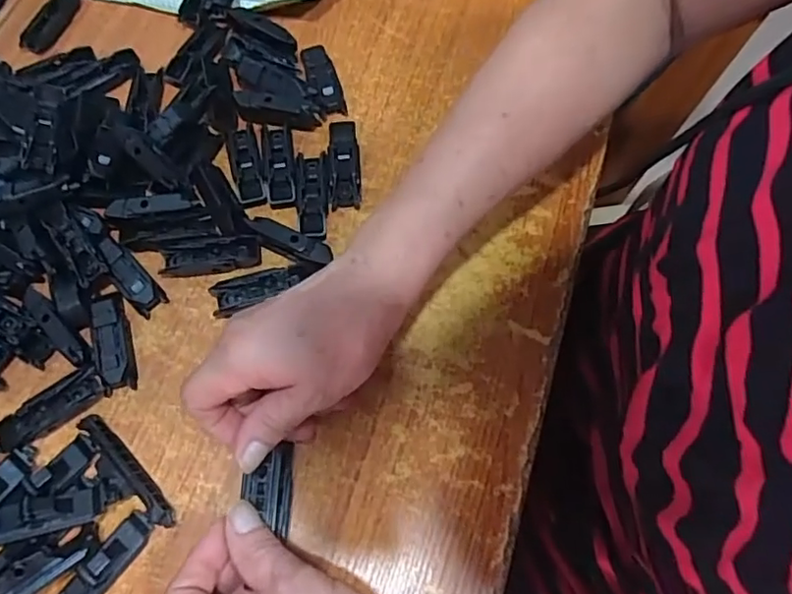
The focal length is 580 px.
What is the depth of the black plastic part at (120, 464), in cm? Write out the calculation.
Opposite edges: (85, 417), (171, 526)
True size ≈ 8.1 cm
Apparent size = sqrt((171 - 85)^2 + (526 - 417)^2) = 139 px
Depth = focal length * true size / apparent size = 580 * 8.1 / 139 = 33.8 cm
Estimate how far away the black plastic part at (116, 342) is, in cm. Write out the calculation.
Opposite edges: (104, 296), (119, 389)
True size ≈ 6.1 cm
Apparent size = sqrt((119 - 104)^2 + (389 - 296)^2) = 94 px
Depth = focal length * true size / apparent size = 580 * 6.1 / 94 = 37.6 cm
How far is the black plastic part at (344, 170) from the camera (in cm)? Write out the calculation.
Opposite edges: (341, 120), (347, 209)
True size ≈ 6.3 cm
Apparent size = sqrt((347 - 341)^2 + (209 - 120)^2) = 89 px
Depth = focal length * true size / apparent size = 580 * 6.3 / 89 = 41.1 cm
